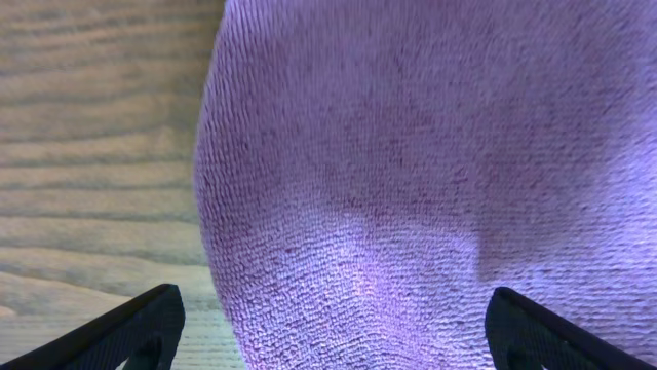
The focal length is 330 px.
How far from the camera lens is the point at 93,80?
109 mm

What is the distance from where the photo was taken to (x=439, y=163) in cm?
10.1

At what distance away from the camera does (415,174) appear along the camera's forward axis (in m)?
0.102

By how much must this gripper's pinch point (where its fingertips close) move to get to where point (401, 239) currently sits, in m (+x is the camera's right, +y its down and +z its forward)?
(0.024, -0.016, 0.012)

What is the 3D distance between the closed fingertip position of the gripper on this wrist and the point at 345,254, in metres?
0.018

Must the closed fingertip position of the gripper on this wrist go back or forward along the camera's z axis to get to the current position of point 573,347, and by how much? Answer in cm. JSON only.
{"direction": "back", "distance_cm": 3.3}

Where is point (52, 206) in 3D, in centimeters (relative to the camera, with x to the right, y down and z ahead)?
(-10.5, 0.8, 12.4)

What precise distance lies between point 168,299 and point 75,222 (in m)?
0.066

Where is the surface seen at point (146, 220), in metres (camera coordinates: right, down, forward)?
(-0.067, 0.013, 0.121)

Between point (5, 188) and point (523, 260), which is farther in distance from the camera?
point (5, 188)

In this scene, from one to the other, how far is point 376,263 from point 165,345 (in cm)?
6.4

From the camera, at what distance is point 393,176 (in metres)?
0.103

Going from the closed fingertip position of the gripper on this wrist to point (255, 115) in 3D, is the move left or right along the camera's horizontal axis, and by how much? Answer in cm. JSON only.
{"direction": "left", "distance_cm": 2.2}

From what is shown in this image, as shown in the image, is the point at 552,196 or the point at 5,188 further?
the point at 5,188

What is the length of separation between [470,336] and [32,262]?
6.63 inches

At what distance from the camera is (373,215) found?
0.347ft

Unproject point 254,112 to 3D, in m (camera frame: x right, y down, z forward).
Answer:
(-0.023, -0.022, 0.099)

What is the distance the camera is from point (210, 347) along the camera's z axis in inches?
5.20

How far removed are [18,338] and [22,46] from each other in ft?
0.400

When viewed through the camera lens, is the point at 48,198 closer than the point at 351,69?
No

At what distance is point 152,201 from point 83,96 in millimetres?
42

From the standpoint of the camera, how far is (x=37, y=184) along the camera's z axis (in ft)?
0.402

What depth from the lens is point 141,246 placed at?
124 millimetres

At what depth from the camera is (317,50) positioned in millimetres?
95
